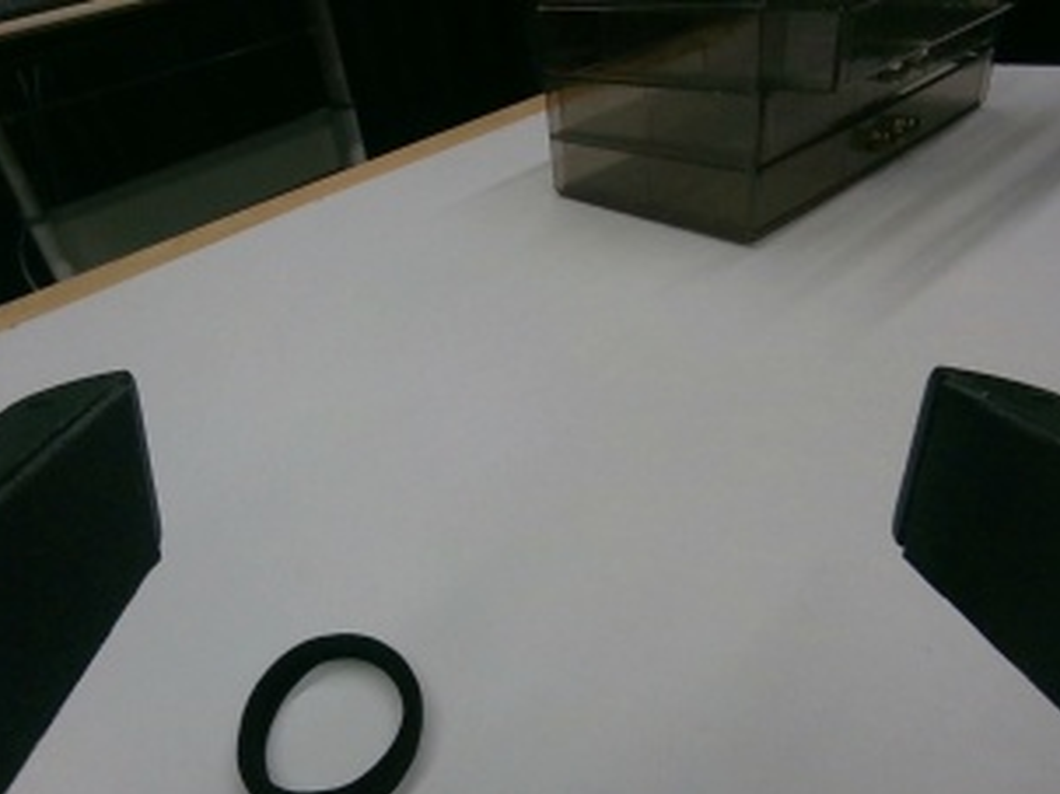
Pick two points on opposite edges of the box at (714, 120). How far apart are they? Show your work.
Actual span ~ 23.1 cm
Edges: (550, 120), (949, 120)
Apparent span = 949 - 550 = 399 px
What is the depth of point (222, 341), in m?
0.37
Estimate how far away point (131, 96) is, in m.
1.62
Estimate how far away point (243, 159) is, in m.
1.71
